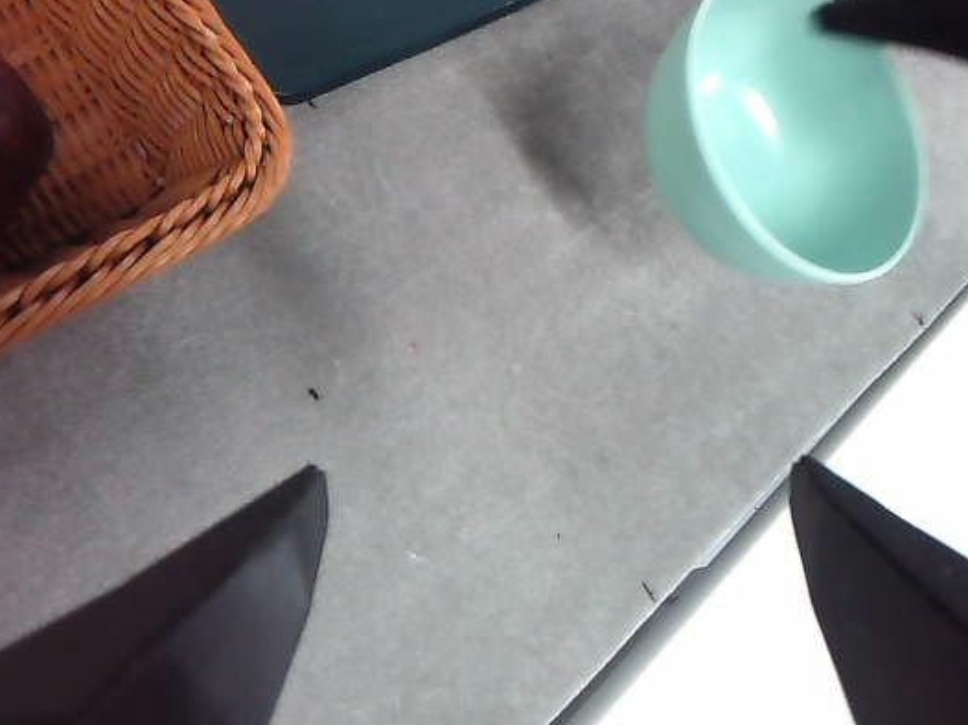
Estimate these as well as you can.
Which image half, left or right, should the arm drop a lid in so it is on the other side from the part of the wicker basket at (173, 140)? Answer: Right.
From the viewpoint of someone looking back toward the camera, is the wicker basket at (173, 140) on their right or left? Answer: Right.
